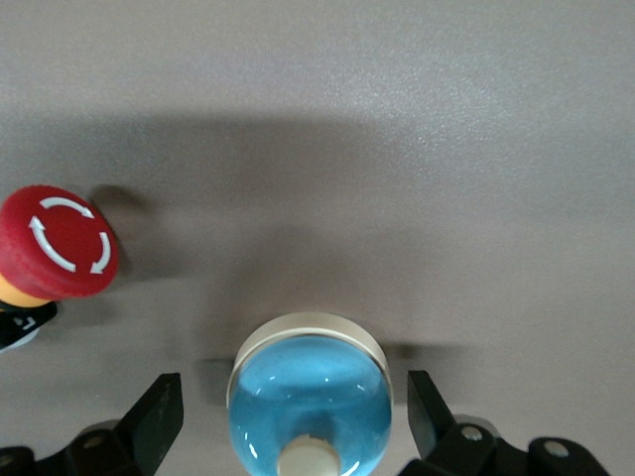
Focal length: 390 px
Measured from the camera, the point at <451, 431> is 10.6 cm away.
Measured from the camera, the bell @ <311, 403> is 12.1 cm away.
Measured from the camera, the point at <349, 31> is 12.1 cm away.
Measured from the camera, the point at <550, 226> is 13.7 cm away.
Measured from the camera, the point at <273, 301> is 14.6 cm away.
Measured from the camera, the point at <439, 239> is 13.8 cm away.
